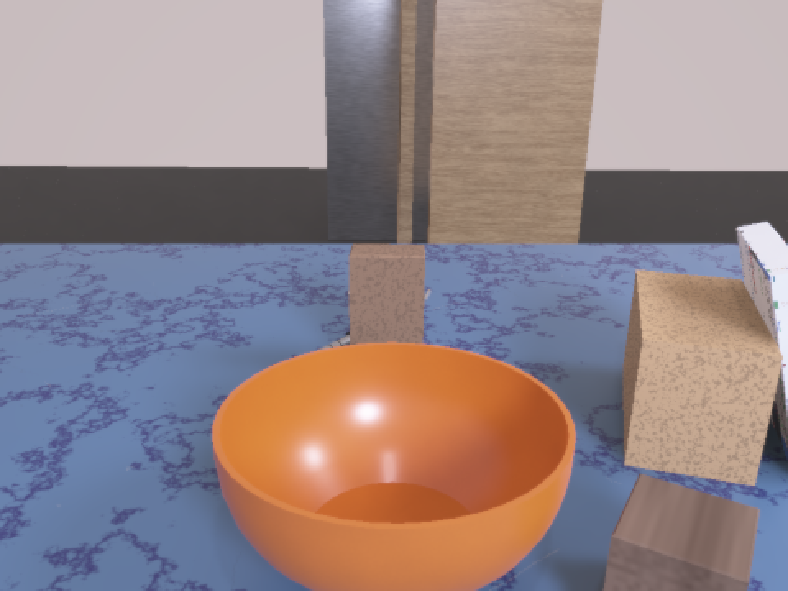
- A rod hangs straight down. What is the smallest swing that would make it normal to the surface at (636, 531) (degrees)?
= 1
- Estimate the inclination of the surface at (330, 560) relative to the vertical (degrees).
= 7
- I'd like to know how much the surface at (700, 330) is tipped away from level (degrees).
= 0
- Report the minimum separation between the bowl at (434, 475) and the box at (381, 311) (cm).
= 8.4
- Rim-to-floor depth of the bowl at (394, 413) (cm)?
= 5.0
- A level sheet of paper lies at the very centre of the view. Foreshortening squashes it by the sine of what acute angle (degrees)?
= 20
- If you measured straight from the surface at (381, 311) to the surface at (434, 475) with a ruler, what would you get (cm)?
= 11.9
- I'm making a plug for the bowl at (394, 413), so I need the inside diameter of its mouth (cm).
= 11.7
